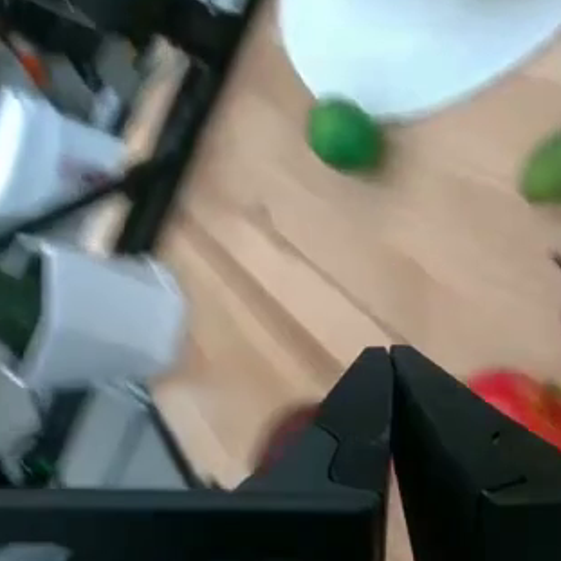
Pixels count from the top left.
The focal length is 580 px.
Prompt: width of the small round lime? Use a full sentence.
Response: The small round lime is roughly 5 cm across.

